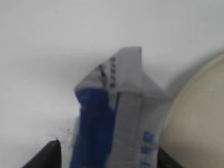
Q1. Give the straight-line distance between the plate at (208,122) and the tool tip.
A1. The fingertips are 9.1 cm from the plate at (208,122).

